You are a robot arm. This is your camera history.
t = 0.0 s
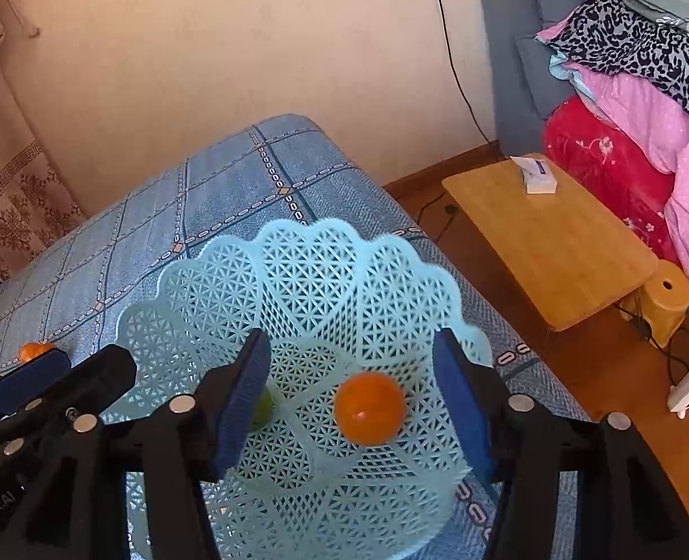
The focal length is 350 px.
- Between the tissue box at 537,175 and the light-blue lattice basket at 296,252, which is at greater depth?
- the tissue box
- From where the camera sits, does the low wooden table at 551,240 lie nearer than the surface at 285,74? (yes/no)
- yes
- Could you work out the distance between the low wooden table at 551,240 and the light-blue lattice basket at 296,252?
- about 746 mm
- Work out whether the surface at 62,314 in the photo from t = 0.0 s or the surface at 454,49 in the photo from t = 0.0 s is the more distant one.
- the surface at 454,49 in the photo from t = 0.0 s
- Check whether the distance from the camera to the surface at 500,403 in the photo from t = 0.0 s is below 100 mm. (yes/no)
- yes
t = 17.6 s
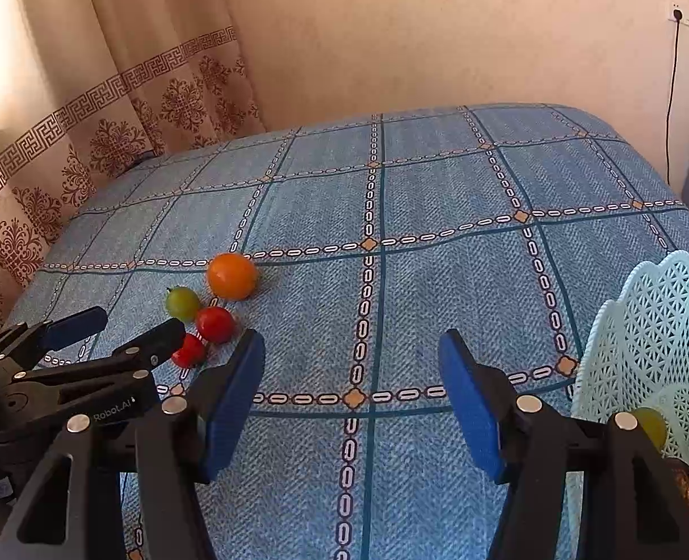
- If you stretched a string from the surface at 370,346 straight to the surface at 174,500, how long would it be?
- about 175 mm
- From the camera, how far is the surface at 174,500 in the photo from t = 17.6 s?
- about 50 mm
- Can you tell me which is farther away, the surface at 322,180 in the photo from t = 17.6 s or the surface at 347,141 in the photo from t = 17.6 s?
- the surface at 347,141 in the photo from t = 17.6 s
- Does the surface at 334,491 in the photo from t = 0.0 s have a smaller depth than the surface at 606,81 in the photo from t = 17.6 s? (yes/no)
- yes
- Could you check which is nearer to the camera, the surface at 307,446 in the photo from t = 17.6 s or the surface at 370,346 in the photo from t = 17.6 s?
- the surface at 307,446 in the photo from t = 17.6 s
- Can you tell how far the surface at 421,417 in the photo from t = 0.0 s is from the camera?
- about 159 mm
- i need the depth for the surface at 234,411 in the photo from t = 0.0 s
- about 82 mm
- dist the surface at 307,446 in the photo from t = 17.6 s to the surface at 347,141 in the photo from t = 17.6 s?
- about 364 mm
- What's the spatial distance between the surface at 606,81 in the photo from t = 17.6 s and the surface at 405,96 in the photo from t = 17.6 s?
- about 702 mm
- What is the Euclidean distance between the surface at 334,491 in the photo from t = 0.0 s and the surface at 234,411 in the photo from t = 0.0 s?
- about 105 mm
